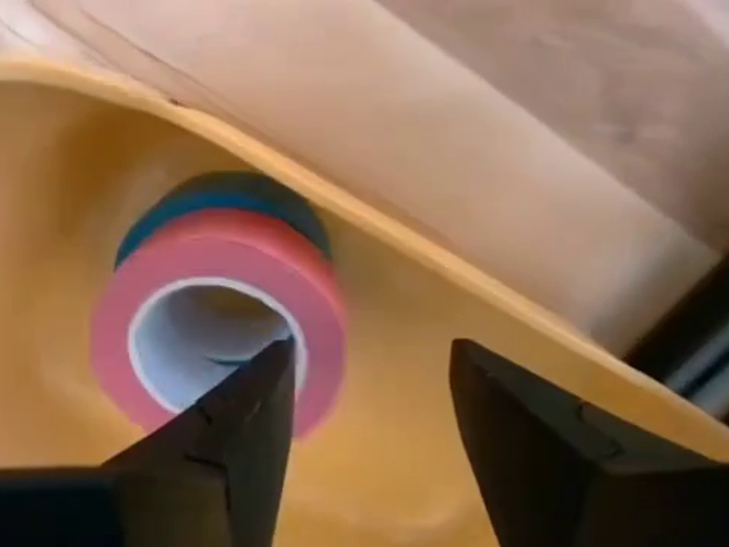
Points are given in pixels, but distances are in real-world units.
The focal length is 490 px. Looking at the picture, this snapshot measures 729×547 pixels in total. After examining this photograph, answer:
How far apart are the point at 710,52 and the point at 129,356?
18.7 cm

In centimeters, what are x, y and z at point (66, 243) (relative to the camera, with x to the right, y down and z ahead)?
(-9.8, -1.0, 15.5)

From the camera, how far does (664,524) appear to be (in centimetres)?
5.0

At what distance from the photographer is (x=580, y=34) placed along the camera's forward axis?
148 millimetres

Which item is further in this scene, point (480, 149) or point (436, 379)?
point (436, 379)

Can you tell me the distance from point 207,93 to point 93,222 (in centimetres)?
5.7

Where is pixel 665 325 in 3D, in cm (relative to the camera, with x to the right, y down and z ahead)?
(11.1, 1.9, 18.8)

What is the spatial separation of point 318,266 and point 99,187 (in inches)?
3.29

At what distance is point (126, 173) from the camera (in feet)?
0.49

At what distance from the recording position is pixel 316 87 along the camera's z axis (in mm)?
149

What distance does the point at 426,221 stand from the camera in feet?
0.55

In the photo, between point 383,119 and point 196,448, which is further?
point 383,119

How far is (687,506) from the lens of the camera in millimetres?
47

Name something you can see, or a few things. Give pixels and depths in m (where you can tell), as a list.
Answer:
- blue-green roll [225,195]
- pink tape roll [216,257]: 0.108 m
- yellow bin [20,183]

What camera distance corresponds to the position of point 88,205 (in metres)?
0.15

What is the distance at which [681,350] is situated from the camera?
18.5 cm

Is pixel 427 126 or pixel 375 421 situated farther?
pixel 375 421
